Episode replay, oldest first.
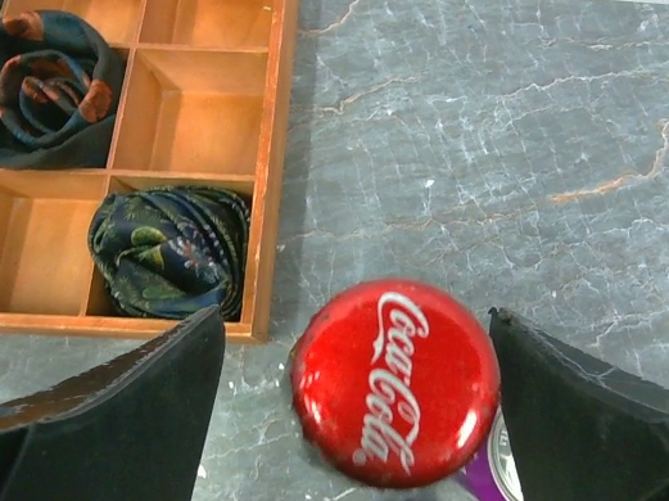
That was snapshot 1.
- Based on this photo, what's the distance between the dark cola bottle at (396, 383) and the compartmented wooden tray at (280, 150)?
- 280 mm
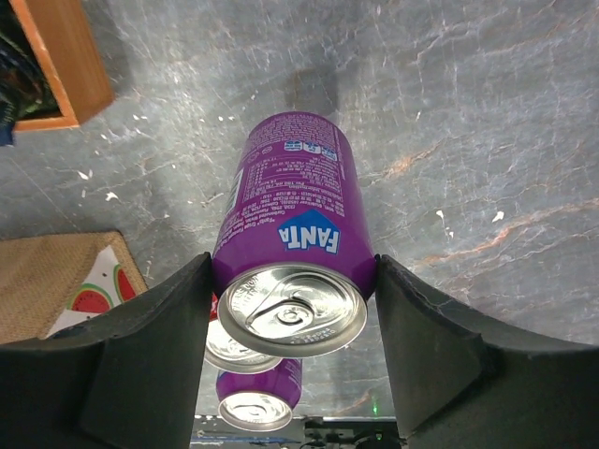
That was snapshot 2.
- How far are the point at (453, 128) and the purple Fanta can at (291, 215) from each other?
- 180 mm
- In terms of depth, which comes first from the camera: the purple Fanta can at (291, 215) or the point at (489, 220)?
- The purple Fanta can at (291, 215)
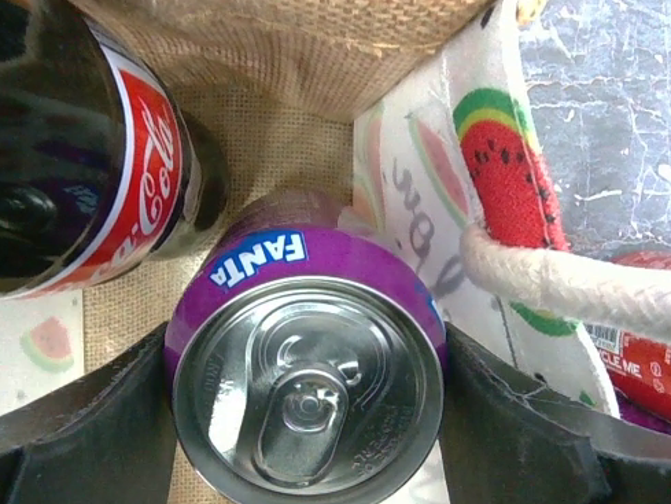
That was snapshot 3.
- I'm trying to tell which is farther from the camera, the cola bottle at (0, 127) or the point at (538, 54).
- The point at (538, 54)
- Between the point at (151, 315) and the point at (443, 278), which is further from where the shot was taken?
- The point at (151, 315)
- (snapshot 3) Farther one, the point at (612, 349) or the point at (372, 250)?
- The point at (612, 349)
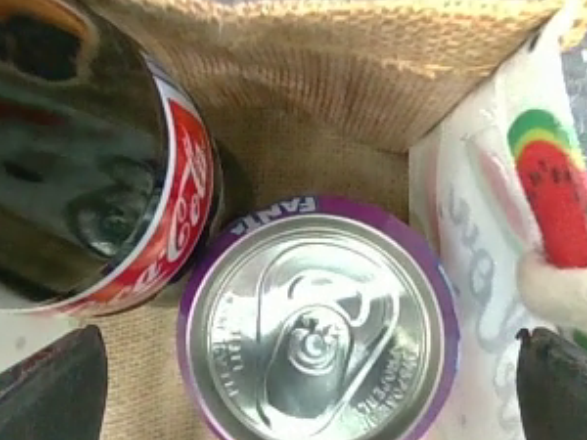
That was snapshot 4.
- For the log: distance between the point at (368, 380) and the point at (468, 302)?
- 43 mm
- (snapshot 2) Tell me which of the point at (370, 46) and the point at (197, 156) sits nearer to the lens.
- The point at (370, 46)
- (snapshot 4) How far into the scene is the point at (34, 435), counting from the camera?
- 111 mm
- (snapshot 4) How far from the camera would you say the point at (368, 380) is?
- 158 mm
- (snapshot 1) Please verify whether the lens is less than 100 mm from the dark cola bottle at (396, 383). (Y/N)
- Y
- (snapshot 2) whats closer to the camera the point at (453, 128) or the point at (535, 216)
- The point at (453, 128)
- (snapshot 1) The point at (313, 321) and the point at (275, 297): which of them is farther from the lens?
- The point at (275, 297)
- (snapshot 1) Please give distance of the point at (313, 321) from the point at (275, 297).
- 249 mm
